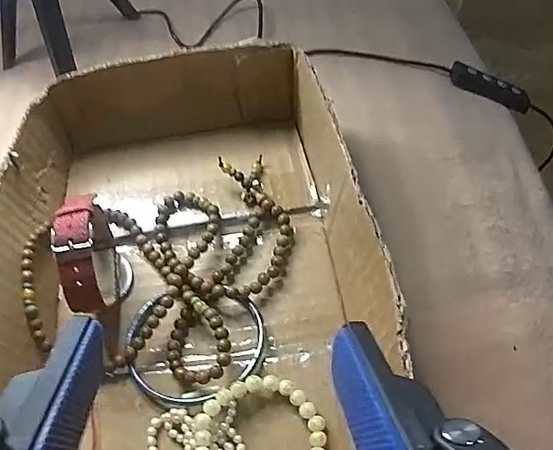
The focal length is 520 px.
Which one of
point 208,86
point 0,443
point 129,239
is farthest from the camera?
point 208,86

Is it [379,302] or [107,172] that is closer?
[379,302]

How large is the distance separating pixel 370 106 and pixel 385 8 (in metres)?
0.14

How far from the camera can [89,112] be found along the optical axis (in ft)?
1.03

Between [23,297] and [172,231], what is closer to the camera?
[23,297]

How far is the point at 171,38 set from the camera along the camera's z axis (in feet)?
1.38

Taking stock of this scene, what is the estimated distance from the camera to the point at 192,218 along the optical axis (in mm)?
300

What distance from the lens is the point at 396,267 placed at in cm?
28.5

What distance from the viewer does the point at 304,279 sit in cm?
27.7

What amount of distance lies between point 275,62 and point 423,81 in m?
0.13

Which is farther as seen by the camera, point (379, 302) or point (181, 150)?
point (181, 150)

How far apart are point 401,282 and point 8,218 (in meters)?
0.21

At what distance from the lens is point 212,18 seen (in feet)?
1.42

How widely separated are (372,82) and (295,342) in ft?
0.70

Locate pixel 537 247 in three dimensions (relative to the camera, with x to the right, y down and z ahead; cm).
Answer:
(16.1, 1.6, 29.2)

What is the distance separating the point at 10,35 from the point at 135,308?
0.29 metres

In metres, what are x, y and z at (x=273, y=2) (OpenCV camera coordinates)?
(0.001, -0.201, 0.443)

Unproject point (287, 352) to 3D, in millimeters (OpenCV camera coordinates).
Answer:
(6, 63, 253)

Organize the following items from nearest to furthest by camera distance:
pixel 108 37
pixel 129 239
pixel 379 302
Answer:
pixel 379 302 → pixel 129 239 → pixel 108 37

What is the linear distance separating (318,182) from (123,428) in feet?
0.56

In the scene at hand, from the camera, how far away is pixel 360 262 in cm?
23.9

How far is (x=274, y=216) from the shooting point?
29.7 centimetres

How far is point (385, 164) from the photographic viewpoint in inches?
12.95
